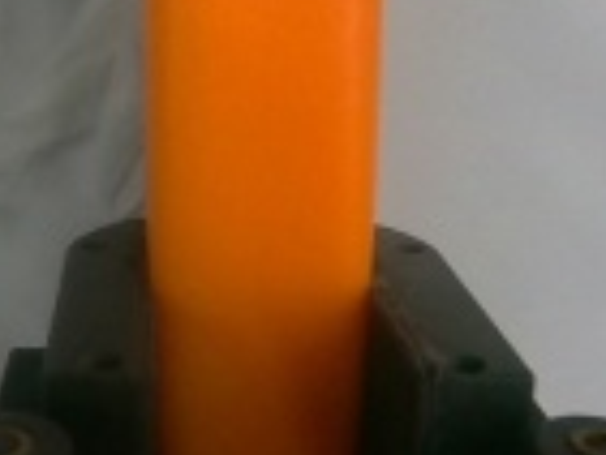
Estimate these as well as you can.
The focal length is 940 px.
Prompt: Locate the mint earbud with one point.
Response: No mint earbud in this image.

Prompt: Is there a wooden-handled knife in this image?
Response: No.

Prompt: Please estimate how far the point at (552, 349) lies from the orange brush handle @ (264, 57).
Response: 10.9 cm.

